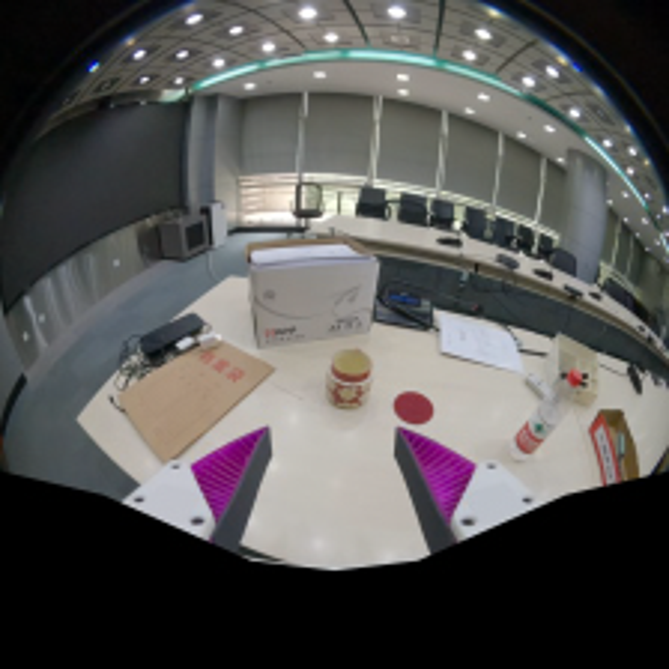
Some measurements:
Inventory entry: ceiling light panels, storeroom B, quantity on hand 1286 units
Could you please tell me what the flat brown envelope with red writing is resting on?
The light-coloured table

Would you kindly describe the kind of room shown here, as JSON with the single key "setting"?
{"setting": "conference room"}

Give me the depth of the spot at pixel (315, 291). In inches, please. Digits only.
24.0

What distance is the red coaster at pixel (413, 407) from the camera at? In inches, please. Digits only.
20.7

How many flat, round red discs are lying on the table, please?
One

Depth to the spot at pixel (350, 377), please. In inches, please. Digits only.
18.6

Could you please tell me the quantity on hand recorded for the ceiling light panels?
The recorded quantity on hand is 1286 units.

